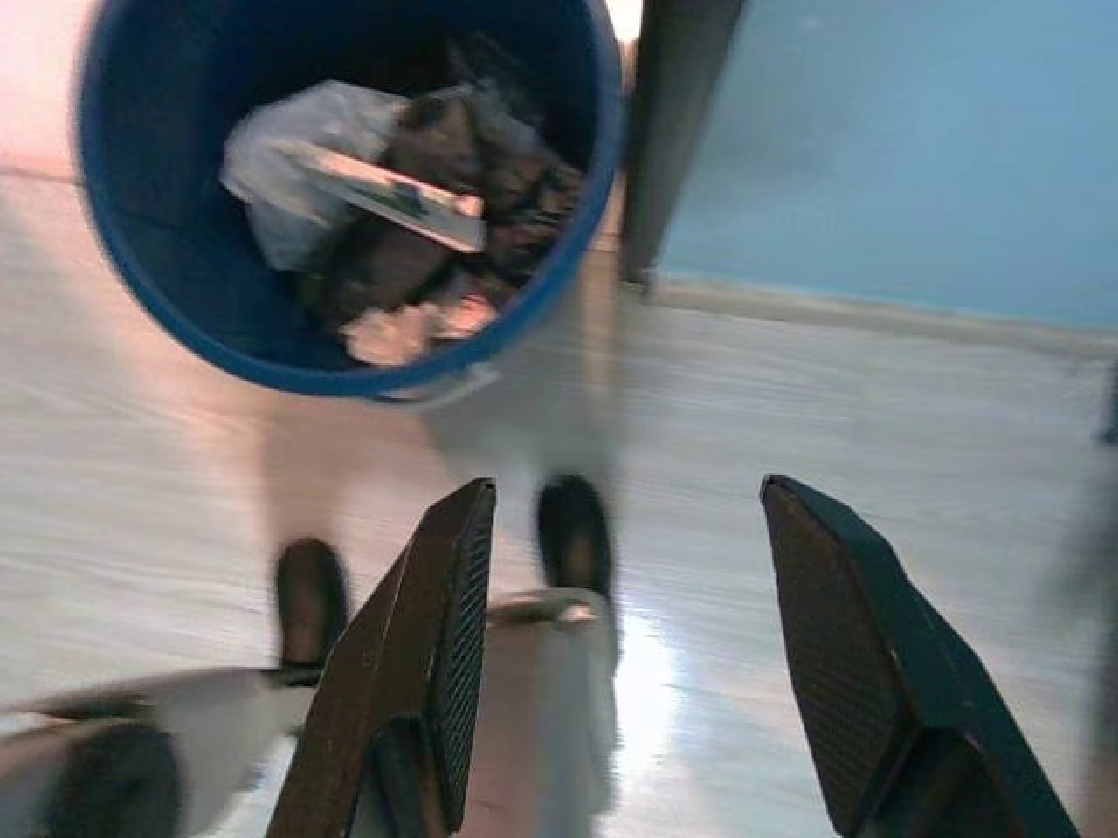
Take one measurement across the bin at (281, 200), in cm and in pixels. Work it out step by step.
Actual size ≈ 27.8 cm
Edges: (88, 200), (607, 200)
Apparent size = 607 − 88 = 519 px
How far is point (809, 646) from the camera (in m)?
0.092
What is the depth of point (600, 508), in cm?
64.5
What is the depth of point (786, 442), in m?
0.637
